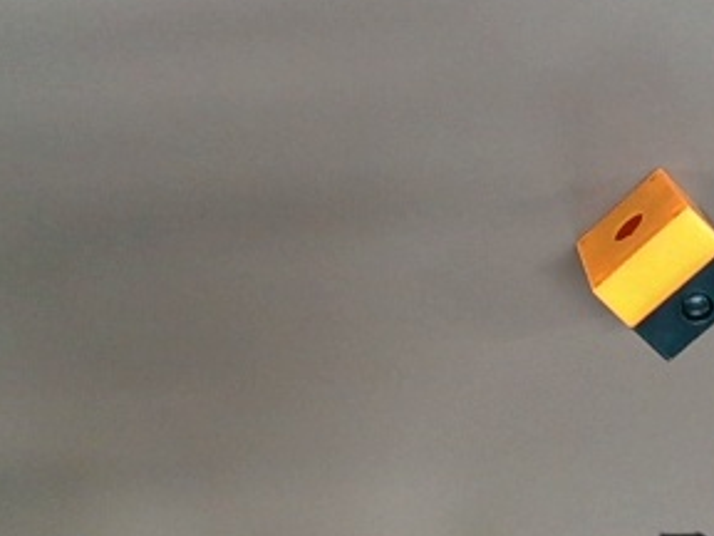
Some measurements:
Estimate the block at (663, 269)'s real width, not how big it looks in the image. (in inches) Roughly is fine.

4

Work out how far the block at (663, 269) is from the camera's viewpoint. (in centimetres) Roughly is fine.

53

